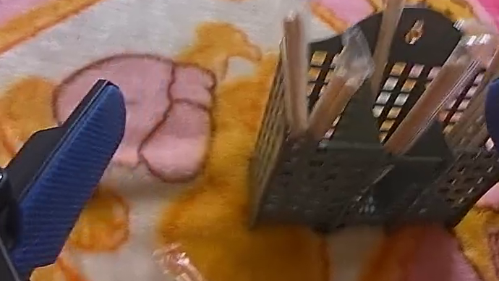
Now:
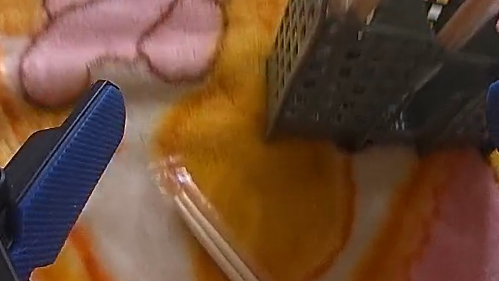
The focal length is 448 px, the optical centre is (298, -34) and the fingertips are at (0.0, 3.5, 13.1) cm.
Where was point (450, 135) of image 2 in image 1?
[414, 214]
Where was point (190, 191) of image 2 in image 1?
[188, 271]
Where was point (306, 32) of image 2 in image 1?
[275, 146]
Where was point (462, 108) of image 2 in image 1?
[419, 194]
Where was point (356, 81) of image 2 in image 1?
[321, 181]
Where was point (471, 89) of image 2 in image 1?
[424, 181]
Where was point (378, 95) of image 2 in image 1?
[341, 191]
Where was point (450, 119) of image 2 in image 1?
[411, 203]
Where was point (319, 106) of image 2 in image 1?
[294, 199]
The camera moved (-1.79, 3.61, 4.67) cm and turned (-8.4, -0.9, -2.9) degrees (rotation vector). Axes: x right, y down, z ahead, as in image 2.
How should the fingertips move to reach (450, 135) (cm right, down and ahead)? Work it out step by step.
Match in image 1: (414, 214)
Lens distortion: large, but it mostly cancels out here
Without the rotation = (414, 214) rotated by (8.4, 0.9, 2.9) degrees = (403, 140)
Disparity in x = 403 − 450 = -47 px
Pixels from centre = 403 − 298 = 105 px
Depth = (focal length × move right − pixels from centre × move ahead) ÷ disparity = (448 × (-1.79) − 105 × 4.67) ÷ (-47) = (-801.92 − 490.35) ÷ (-47) = -1292.27 ÷ (-47) = 27.5 cm
Right of the camera ≈ 10.3 cm
Down from the camera ≈ 11.4 cm
From the fingertips = (right, down, depth) − fingertips = (10.3, 11.4, 27.5) − (0.0, 3.5, 13.1) = (10.3, 7.9, 14.4) cm
Would the fingertips close on that exact spot? no
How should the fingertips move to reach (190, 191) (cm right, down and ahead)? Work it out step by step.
Match in image 1: (188, 271)
Lens distortion: too large to triangulate
Depth ≈ 21.3 cm
Right of the camera ≈ -5.8 cm
Down from the camera ≈ 12.0 cm
From the fingertips = (right, down, depth) − fingertips = (-5.8, 12.0, 21.3) − (0.0, 3.5, 13.1) = (-5.8, 8.5, 8.2) cm
Would the fingertips close on that exact spot? no
